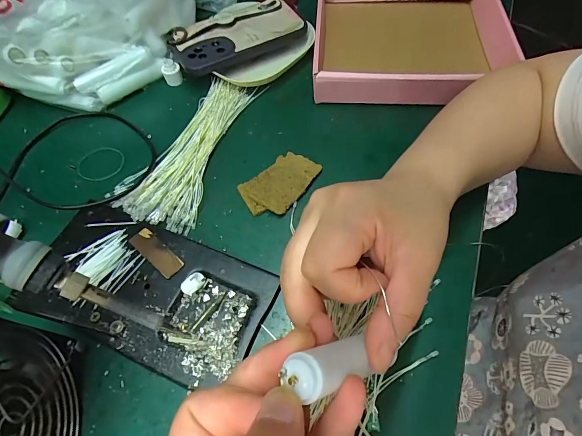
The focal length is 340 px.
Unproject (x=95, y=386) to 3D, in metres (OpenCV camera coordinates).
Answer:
(-0.146, 0.126, 0.253)

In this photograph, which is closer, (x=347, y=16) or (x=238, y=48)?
(x=238, y=48)

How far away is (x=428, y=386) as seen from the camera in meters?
0.239

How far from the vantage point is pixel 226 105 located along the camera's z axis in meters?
0.386

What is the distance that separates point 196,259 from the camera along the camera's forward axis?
11.35 inches

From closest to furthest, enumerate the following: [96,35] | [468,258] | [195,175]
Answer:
[468,258] → [195,175] → [96,35]

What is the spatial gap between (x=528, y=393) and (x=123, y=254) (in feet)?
1.007

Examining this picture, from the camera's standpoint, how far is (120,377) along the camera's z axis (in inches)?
10.06

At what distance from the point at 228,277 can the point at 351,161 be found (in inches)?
6.61

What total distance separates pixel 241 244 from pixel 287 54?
0.262m

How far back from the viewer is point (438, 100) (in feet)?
1.212

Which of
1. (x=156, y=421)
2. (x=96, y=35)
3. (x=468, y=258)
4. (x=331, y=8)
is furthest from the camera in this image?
(x=331, y=8)

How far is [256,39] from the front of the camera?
1.311 feet

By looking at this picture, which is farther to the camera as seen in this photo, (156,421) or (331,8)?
(331,8)

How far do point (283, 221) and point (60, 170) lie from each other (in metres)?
0.245

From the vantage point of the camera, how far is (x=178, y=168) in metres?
0.344

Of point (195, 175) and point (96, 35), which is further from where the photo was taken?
point (96, 35)

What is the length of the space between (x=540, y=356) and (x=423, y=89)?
0.266 m

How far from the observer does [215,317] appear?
26.8 cm

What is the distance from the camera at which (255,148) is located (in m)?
0.359

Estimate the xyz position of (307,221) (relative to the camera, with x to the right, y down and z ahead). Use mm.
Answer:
(8, 2, 173)

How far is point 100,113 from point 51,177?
9.3 cm

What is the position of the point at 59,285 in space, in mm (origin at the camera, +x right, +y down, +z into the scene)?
(-114, 33, 167)
